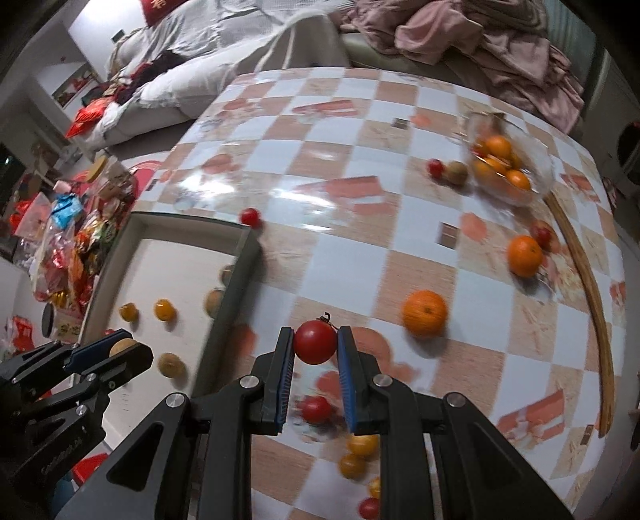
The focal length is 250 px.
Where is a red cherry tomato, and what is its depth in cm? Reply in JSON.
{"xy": [315, 340], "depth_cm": 10.7}
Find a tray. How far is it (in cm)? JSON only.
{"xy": [236, 276], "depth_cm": 20.2}
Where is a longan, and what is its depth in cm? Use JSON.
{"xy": [457, 171], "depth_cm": 20.6}
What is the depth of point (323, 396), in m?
0.178
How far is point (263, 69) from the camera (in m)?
0.726
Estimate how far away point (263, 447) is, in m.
0.169
